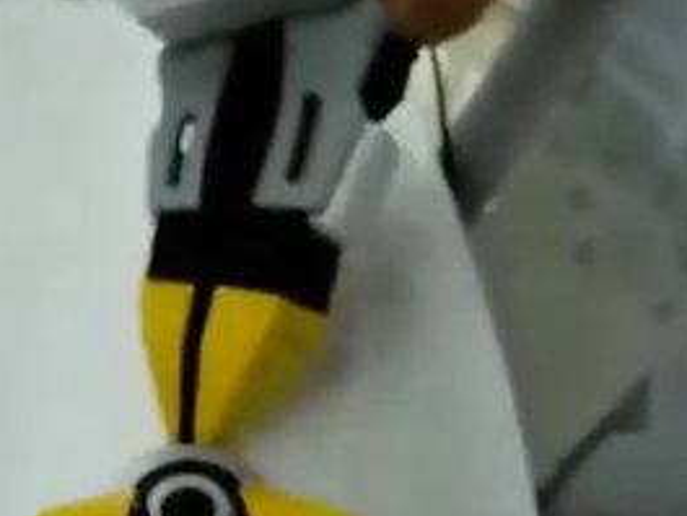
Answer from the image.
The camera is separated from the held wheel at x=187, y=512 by 121 millimeters.
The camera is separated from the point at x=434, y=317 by 210 millimeters.
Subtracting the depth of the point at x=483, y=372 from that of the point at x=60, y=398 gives -40 millimeters.
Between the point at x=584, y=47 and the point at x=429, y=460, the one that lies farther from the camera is the point at x=584, y=47.
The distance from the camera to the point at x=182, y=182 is 158 millimeters.
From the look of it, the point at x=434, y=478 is 158 millimeters from the camera.
